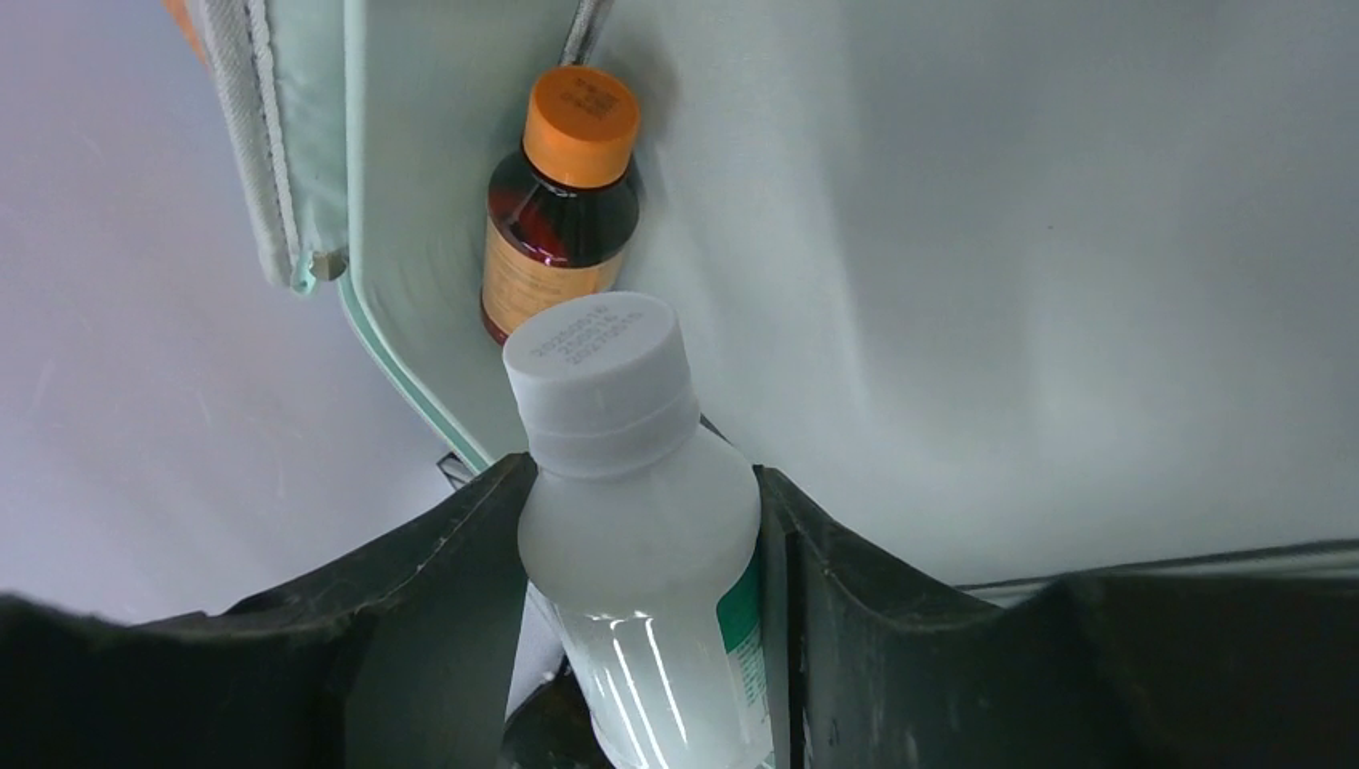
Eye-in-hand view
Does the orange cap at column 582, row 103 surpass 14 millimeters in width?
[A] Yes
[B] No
A

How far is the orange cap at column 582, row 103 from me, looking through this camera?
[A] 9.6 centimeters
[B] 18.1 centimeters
B

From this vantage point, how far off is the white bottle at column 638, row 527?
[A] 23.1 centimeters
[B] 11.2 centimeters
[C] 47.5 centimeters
B

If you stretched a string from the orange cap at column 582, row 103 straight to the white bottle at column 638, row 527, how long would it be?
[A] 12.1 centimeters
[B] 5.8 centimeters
A

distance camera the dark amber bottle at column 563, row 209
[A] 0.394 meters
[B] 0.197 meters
B

